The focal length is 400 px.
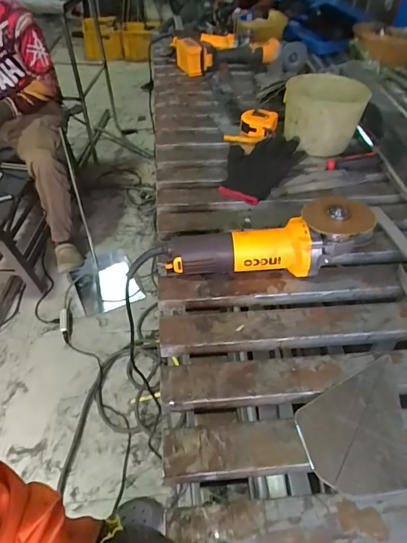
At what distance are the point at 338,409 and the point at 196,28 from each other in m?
1.52

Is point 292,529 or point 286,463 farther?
point 286,463

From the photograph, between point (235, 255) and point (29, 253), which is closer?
point (235, 255)

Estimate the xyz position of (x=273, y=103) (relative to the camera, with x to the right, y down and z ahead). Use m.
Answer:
(0.182, -0.437, 1.032)

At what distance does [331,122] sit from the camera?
0.78 m

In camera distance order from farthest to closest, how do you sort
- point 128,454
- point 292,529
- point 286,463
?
point 128,454 > point 286,463 > point 292,529

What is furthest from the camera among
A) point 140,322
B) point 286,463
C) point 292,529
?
point 140,322

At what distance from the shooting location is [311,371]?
18.69 inches

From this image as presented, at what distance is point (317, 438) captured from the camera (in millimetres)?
411

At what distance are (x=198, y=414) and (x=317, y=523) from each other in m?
0.16

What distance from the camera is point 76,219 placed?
2166 millimetres

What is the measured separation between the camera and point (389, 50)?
115.9 centimetres

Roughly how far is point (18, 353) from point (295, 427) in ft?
4.46

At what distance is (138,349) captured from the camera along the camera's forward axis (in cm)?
152.4

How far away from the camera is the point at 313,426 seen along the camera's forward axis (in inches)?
16.53

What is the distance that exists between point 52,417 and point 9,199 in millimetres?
806

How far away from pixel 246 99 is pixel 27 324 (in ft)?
3.92

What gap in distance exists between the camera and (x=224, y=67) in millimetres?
1162

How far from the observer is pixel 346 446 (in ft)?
1.33

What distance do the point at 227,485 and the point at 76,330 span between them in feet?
4.31

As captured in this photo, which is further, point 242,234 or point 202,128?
point 202,128

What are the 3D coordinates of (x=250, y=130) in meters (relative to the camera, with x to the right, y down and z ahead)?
(0.105, -0.314, 0.884)

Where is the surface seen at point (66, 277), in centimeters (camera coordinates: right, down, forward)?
(-62.4, 2.5, 181.1)
